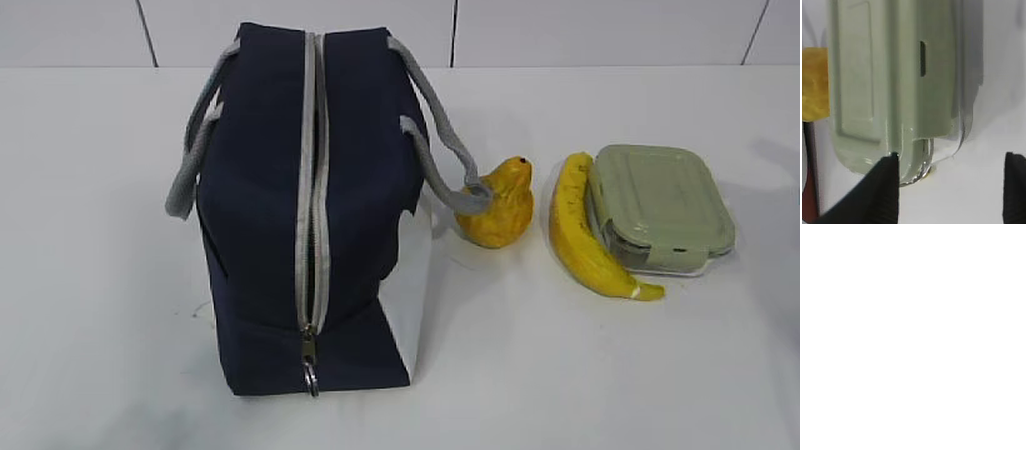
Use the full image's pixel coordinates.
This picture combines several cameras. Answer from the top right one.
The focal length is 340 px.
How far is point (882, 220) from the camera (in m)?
0.095
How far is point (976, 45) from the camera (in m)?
0.221
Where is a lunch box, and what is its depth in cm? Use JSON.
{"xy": [892, 62], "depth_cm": 18.4}
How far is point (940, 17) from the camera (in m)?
0.186
